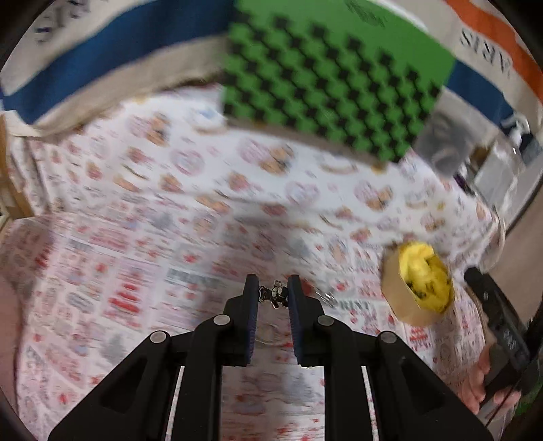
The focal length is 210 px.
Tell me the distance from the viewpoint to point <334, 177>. 21.2 cm
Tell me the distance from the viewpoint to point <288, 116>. 15.0 cm
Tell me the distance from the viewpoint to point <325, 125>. 15.2 cm
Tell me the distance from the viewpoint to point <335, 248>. 27.0 cm
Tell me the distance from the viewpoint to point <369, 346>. 6.3 cm
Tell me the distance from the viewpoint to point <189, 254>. 21.4 cm
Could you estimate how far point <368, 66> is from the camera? 10.7 cm
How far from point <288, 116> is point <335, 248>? 18.3 cm
